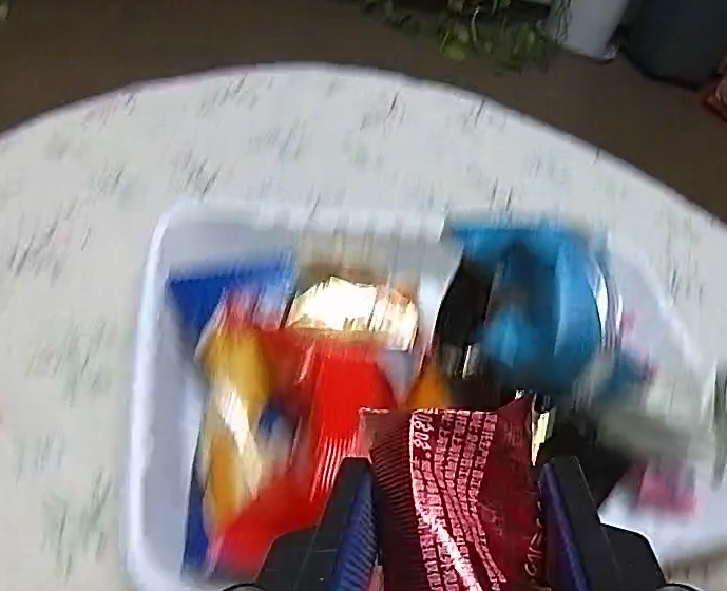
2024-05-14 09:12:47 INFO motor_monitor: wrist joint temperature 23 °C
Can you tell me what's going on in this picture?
A gripper is holding a shiny packet above a container of colourful wrapped items on a table, and the view is blurred by motion.

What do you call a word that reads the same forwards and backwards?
A palindrome

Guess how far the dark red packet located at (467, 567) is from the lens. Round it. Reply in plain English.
The depth is 11 cm.

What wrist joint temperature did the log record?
The log recorded a wrist joint temperature of 23 °C.

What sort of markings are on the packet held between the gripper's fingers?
It has rows of small, pale printed text.

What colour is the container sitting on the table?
White

